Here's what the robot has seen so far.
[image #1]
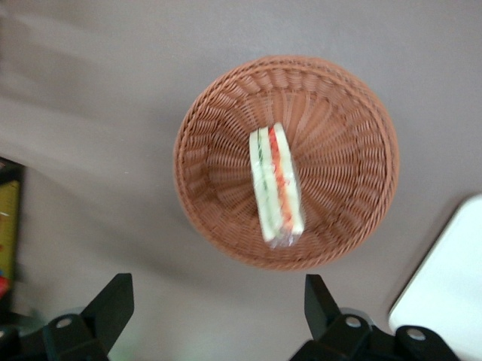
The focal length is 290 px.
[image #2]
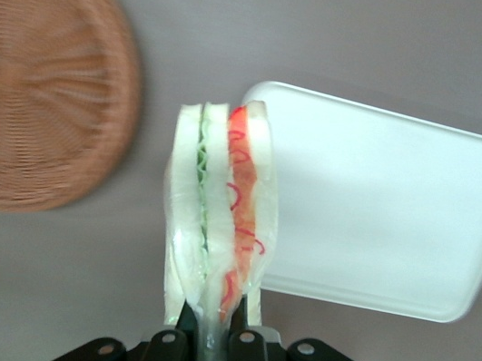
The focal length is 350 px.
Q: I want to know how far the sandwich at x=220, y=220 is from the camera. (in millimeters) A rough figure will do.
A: About 138 mm.
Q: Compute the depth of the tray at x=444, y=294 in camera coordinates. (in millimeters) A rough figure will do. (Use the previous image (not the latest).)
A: About 472 mm.
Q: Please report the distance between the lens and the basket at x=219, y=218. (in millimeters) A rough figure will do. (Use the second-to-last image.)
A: About 449 mm.
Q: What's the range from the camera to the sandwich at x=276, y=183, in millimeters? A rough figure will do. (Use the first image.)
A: About 354 mm.
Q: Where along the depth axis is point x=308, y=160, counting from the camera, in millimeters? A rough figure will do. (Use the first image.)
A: About 417 mm.
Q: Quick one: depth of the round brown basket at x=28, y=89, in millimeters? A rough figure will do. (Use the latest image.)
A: About 403 mm.
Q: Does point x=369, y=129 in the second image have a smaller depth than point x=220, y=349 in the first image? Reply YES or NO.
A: YES.
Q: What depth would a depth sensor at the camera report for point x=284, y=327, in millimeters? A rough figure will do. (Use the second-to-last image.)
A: About 530 mm.
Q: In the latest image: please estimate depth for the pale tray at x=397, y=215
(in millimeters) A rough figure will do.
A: About 462 mm.
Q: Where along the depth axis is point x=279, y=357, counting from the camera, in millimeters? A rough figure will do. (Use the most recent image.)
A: About 111 mm.
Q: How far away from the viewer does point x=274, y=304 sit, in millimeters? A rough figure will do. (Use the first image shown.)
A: About 516 mm.
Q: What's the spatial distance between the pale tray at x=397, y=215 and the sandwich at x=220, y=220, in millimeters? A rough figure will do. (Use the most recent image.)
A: About 390 mm.
